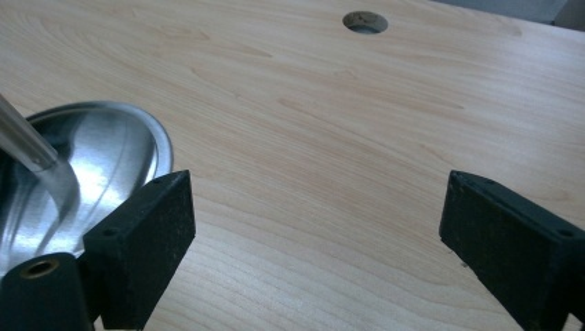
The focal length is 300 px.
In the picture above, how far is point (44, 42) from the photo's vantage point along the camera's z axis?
296mm

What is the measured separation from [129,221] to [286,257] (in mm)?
117

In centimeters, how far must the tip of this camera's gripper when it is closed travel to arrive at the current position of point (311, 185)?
8.8

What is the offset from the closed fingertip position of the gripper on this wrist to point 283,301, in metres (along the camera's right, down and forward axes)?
(-0.013, 0.063, 0.045)

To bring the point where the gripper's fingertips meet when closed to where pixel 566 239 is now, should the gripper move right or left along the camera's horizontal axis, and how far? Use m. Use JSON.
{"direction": "right", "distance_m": 0.046}

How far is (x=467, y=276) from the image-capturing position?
0.166 metres

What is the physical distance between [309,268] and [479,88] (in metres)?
0.222

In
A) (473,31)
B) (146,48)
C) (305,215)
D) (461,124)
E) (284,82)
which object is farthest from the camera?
(473,31)

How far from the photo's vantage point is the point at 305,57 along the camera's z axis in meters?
0.287

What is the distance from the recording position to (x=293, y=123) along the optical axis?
0.234 m

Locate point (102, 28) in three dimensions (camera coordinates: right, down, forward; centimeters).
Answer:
(-19.9, -14.6, 31.4)

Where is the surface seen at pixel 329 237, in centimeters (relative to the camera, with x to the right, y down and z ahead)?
(2.3, 4.3, 17.8)

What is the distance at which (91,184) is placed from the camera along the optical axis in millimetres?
200

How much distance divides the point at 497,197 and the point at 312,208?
0.401ft

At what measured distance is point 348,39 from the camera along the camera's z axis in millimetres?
307

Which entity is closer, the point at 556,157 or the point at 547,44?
the point at 556,157

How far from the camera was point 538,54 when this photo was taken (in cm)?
29.5

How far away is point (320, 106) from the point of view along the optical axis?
24.6 centimetres

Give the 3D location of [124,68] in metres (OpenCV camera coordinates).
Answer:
(-0.153, -0.090, 0.273)

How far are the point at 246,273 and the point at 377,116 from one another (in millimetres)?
156

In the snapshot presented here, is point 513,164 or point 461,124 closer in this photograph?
point 513,164

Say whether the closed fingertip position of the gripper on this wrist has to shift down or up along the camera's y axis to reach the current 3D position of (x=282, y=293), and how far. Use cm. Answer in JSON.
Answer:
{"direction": "down", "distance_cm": 5.9}

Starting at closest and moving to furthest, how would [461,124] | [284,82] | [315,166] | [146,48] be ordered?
[315,166]
[461,124]
[284,82]
[146,48]

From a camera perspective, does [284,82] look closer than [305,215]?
No

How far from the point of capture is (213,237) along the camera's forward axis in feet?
0.582

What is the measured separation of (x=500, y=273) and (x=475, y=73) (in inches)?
10.15

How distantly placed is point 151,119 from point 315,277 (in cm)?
16.8
